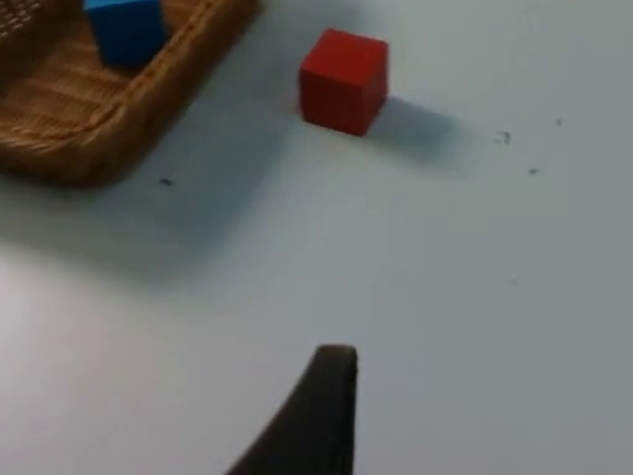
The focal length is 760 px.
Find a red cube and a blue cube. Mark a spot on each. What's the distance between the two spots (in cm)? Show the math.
Red cube: at (345, 70), depth ≈ 52.3 cm
Blue cube: at (122, 5), depth ≈ 55.1 cm
Offset in the image plane ≈ 16.9 cm
Depth offset = 55.1 - 52.3 = 2.8 cm
Total distance = √(offset in the image plane² + depth offset²) = √(16.9² + 2.8²) = 17.1 cm
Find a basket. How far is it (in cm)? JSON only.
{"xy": [60, 143], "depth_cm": 45.1}
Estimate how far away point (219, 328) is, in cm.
44.9
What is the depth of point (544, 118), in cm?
56.3
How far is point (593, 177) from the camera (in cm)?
52.5
